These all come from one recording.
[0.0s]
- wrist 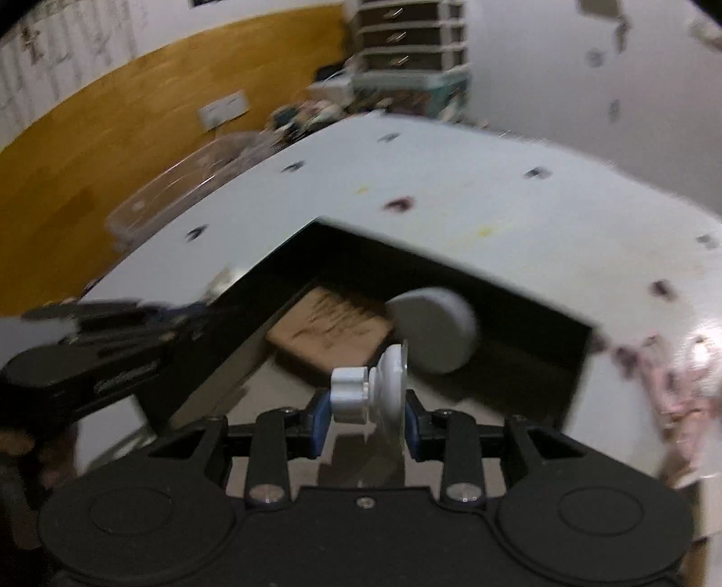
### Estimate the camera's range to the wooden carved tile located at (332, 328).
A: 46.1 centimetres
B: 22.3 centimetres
B

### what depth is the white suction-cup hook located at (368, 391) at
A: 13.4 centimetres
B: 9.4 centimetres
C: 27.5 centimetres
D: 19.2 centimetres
A

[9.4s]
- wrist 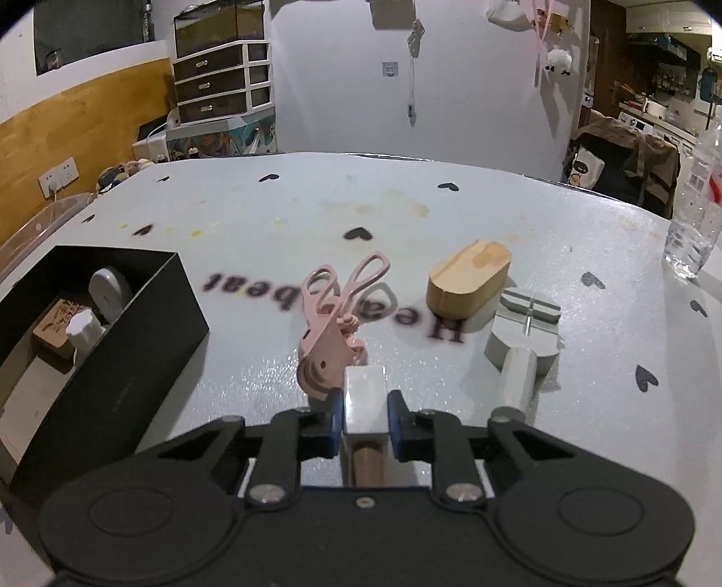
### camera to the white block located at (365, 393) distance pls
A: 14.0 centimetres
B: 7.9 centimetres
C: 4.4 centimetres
A

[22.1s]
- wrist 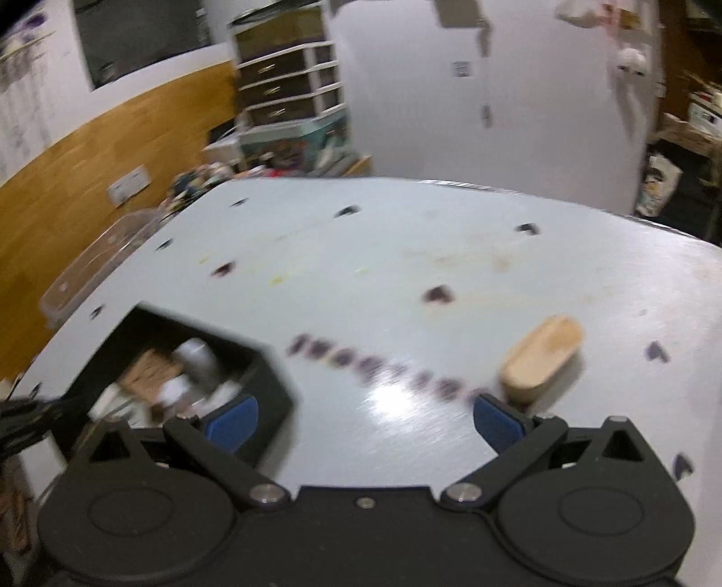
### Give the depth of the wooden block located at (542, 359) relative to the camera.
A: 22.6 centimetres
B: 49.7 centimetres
A

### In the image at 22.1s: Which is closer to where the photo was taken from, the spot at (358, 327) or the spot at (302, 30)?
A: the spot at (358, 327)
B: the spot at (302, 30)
A

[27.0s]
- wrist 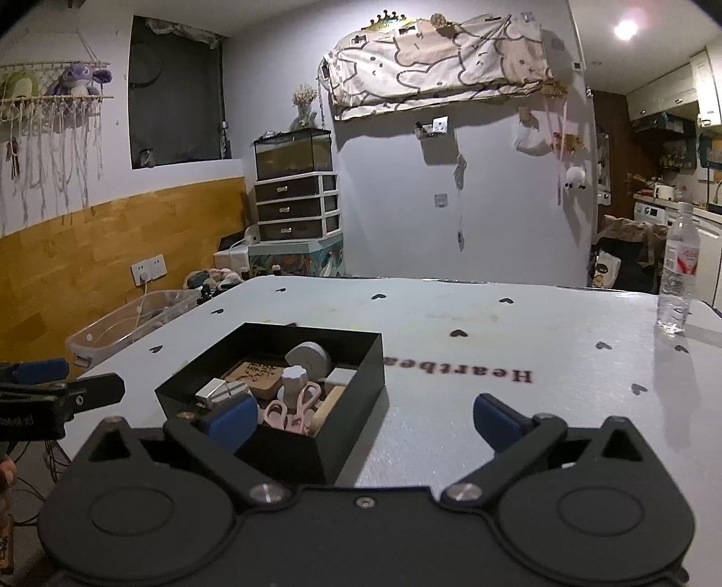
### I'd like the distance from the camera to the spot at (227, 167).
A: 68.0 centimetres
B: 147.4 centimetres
B

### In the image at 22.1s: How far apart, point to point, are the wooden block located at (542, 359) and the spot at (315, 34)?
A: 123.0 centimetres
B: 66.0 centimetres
A

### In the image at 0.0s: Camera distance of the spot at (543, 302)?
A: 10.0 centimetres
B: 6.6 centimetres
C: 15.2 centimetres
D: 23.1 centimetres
C

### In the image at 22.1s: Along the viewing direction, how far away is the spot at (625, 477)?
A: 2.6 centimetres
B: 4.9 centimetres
B

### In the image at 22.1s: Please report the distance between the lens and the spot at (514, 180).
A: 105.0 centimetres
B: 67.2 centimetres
A

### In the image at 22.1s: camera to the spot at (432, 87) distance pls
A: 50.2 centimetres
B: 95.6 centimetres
B

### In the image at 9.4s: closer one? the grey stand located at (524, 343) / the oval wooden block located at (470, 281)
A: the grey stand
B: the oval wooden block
A

